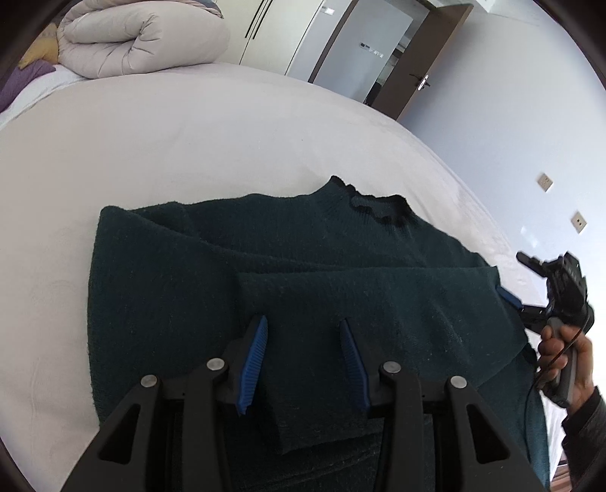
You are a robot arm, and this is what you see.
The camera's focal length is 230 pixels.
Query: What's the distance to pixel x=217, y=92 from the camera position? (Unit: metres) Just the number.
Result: 0.363
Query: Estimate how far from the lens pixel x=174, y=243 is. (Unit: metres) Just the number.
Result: 0.105
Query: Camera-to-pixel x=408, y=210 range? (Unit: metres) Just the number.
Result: 0.234
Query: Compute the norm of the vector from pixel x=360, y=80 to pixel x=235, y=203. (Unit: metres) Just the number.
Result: 3.190
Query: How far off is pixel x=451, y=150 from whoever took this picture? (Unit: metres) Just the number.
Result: 1.252
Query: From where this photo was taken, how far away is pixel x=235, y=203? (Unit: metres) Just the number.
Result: 0.148
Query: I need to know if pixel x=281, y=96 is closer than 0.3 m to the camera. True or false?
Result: false
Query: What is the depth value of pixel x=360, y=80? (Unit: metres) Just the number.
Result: 2.243
